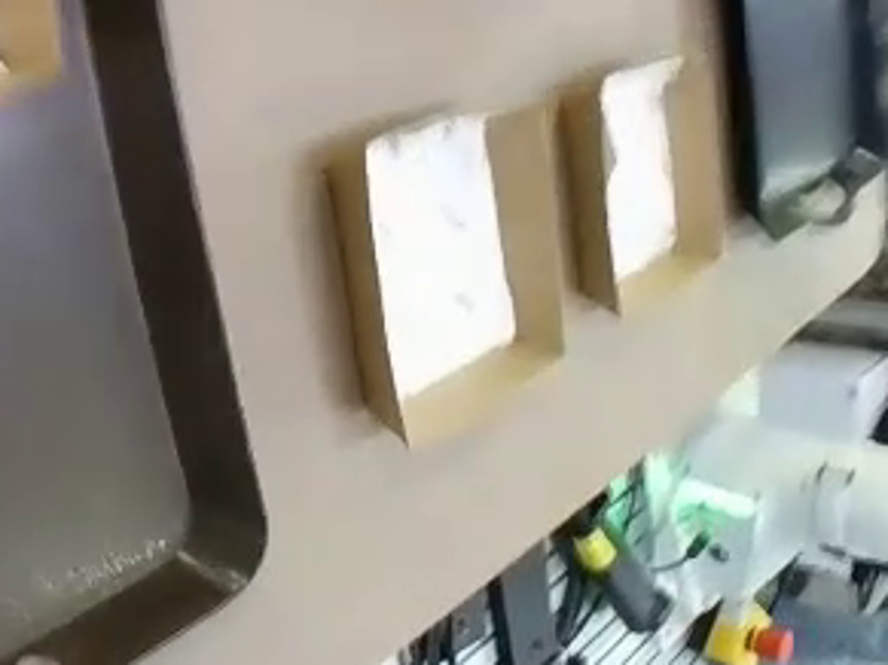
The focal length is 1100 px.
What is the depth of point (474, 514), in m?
0.602
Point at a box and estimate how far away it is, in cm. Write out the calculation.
Position in the image: (444, 202)
Edge pixels: (436, 117), (479, 419)
Size in the image = √((479 − 436)² + (419 − 117)²) = 305 px
True size ≈ 15.2 cm
Distance = focal length × true size ÷ size in the image = 1100 × 15.2 ÷ 305 = 54.8 cm
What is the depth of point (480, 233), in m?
0.567
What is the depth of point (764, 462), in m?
1.049
